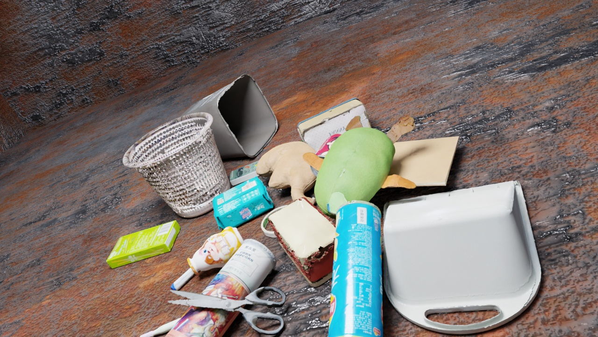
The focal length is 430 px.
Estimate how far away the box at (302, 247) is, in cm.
73.7
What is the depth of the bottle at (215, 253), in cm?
81.2
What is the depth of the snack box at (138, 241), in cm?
98.4
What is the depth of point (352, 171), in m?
0.739
